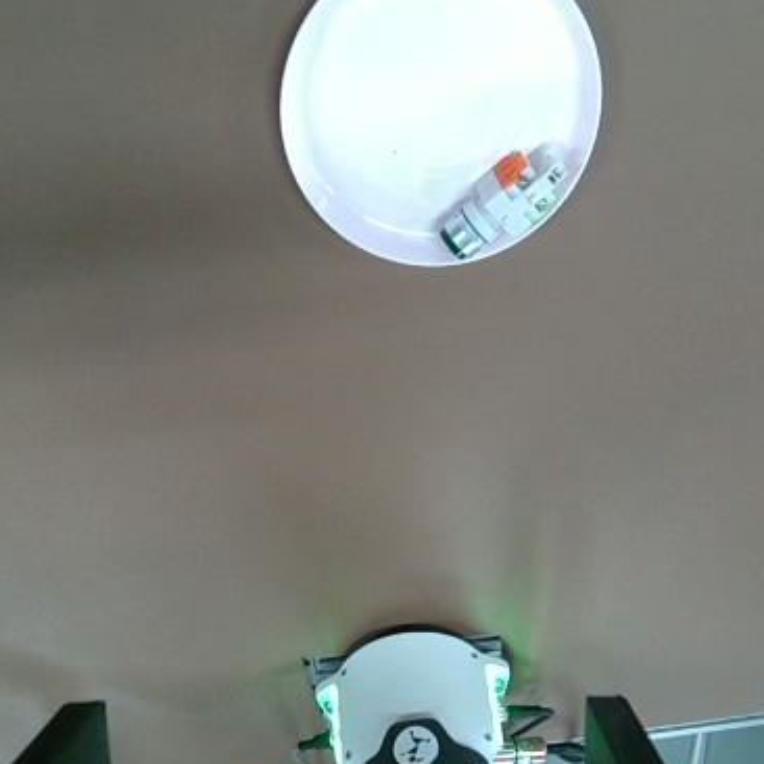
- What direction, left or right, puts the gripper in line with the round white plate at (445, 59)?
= right
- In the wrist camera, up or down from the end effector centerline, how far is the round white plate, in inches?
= 9.0 up
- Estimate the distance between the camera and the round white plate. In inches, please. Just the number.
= 18.1
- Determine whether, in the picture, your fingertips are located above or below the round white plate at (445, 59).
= below
